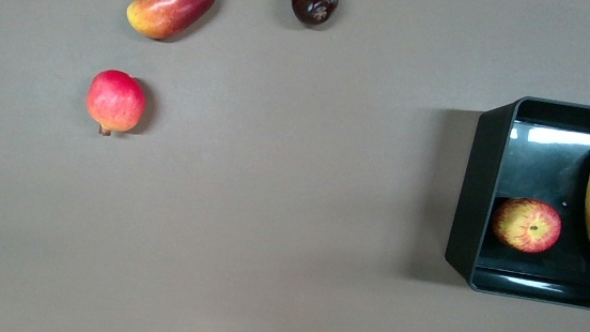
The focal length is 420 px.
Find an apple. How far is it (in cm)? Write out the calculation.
Pixel: (527, 224)
Opposite edges: (526, 198), (526, 252)
Apparent span = 252 - 198 = 54 px
Actual span ≈ 7.2 cm
Depth = focal length · actual span / apparent span = 420 · 7.2 / 54 = 56.0 cm
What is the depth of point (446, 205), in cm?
60.9
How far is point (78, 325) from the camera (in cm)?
67.0
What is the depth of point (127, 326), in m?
0.666
